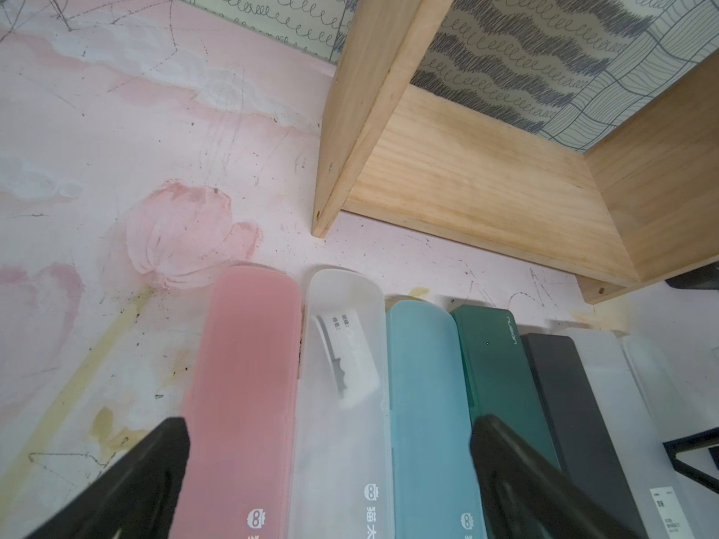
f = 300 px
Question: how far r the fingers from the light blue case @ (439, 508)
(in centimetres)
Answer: Approximately 19.4 cm

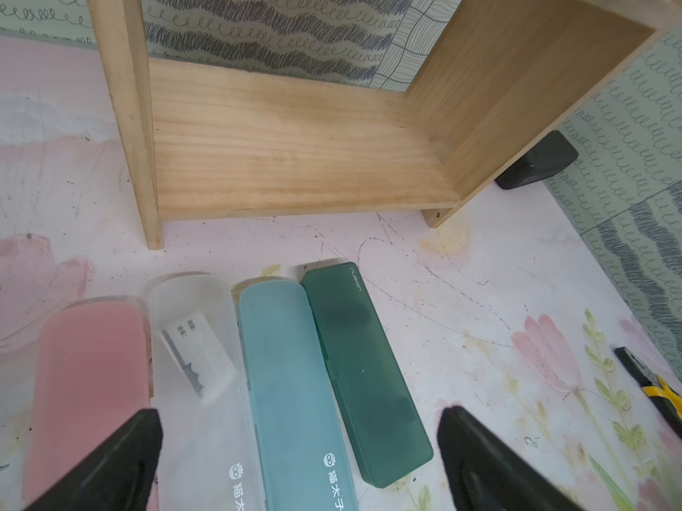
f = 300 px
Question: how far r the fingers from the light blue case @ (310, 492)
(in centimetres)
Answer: Approximately 19.5 cm

